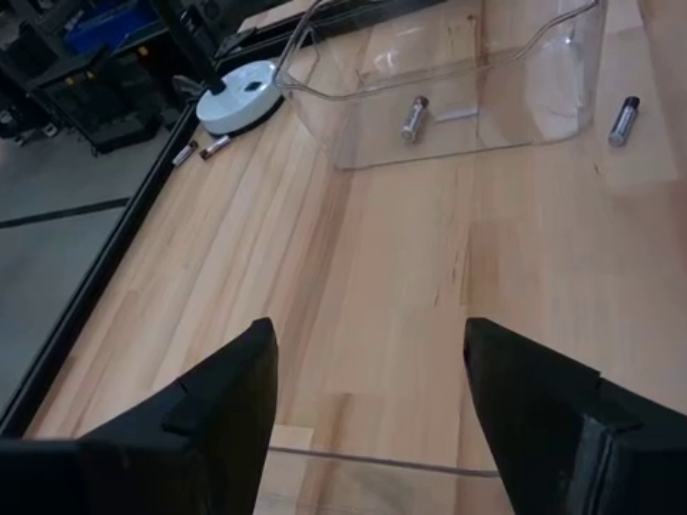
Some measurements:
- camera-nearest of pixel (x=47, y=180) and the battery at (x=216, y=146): battery at (x=216, y=146)
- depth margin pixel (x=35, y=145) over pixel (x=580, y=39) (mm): 3379
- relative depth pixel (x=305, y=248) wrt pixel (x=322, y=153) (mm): -76
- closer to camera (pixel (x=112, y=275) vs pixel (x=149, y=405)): pixel (x=149, y=405)
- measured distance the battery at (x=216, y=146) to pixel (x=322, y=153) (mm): 170
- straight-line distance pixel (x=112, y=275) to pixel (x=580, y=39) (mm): 487
